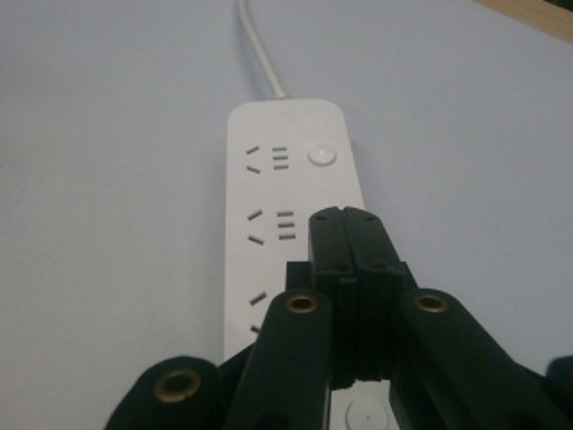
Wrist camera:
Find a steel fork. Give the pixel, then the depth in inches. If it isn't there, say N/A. N/A
Tell me the distance between the camera and the strip at (278, 180). [inches] No need to be exact. Use a full sentence. If it isn't there, say N/A. Judging by eye, the strip at (278, 180) is 8 inches from the camera.
Can you see whether the surface at (326, 138) or the surface at (412, 108) is farther from the camera? Use a full sentence. Between the surface at (326, 138) and the surface at (412, 108), the greater distance from the camera belongs to the surface at (412, 108).
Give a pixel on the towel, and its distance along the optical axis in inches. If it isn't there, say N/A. N/A
